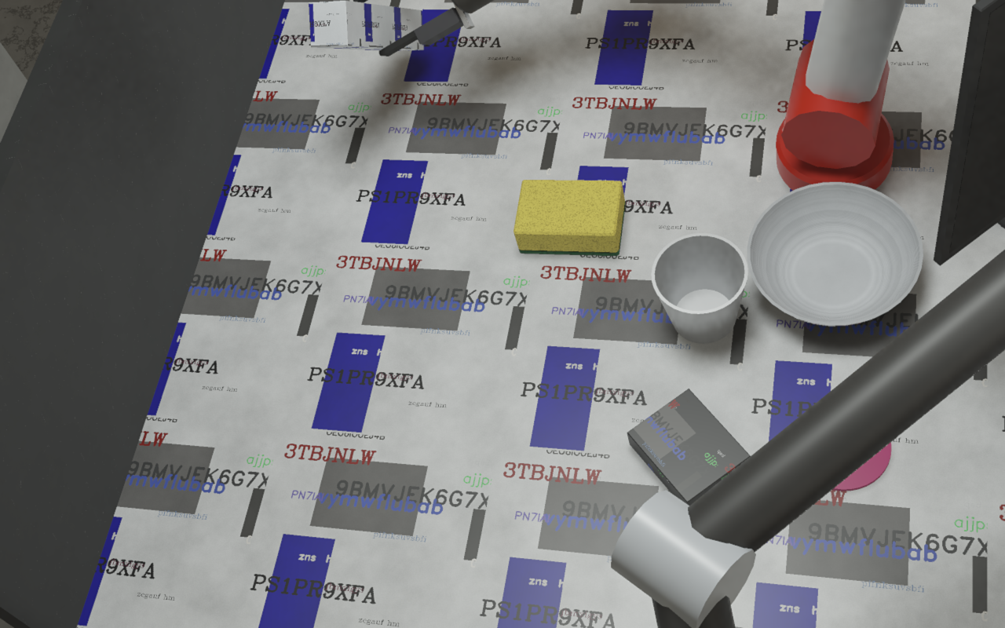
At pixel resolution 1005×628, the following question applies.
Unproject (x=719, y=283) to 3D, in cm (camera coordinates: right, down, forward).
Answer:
(21.1, -2.9, 134.3)

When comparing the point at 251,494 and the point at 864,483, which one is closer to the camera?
the point at 864,483

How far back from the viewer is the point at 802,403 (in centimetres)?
128.0

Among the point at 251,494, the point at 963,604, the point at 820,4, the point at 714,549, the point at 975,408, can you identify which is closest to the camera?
the point at 714,549

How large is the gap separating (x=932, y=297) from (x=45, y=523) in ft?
2.77

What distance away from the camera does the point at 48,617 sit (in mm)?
1246

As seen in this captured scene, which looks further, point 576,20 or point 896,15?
point 576,20

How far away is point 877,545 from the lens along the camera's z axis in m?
1.20

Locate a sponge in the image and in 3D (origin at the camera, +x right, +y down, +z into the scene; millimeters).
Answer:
(570,217), at (68, -97, 1387)

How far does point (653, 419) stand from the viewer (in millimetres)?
1269

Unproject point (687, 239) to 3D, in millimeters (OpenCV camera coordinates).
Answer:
(175, -71, 1305)

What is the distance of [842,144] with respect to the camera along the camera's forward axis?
1.31 metres

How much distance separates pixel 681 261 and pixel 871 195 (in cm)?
19.7

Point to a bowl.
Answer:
(835, 253)

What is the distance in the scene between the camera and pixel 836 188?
1.35m

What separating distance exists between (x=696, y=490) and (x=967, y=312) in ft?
1.19

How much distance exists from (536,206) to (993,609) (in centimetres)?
57.4

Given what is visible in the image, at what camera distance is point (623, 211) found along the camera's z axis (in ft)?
4.66

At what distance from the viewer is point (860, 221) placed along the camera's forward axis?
135.2 centimetres
